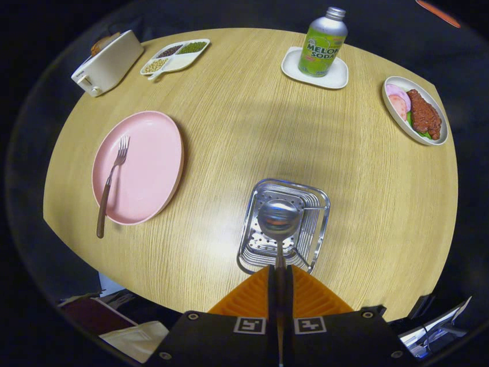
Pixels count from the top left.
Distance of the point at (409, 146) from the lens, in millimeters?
Around 255 mm.
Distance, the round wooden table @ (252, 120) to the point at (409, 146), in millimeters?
Roughly 303 mm.
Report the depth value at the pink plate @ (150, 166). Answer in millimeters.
Looks like 288 mm.
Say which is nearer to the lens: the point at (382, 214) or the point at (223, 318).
It's the point at (223, 318).
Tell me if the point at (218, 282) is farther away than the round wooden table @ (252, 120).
No.
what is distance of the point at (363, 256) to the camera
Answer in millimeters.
Maybe 232 mm.
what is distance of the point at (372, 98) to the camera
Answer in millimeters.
282 mm, roughly.
